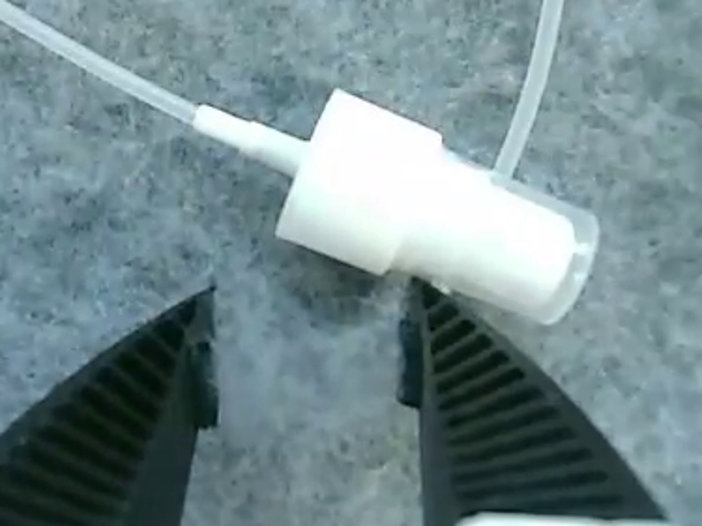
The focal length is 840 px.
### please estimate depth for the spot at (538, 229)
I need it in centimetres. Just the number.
12.6

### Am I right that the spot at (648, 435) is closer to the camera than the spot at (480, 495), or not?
no

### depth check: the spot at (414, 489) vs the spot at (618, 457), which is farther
spot at (414, 489)

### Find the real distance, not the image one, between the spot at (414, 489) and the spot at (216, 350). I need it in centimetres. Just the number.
3.7

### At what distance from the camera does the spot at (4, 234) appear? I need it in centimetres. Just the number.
13.3

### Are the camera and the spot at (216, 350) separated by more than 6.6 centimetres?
yes

